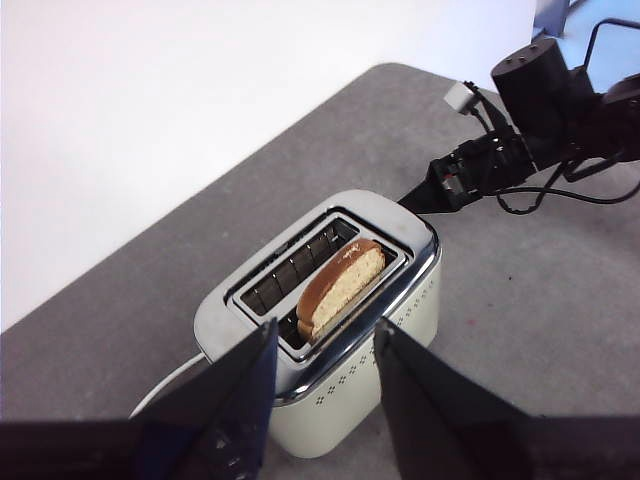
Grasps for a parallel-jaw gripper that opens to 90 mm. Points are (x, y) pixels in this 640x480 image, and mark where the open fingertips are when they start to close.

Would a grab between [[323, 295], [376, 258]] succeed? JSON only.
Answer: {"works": false, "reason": "too_narrow"}

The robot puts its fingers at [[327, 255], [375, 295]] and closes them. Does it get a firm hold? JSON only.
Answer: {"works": true}

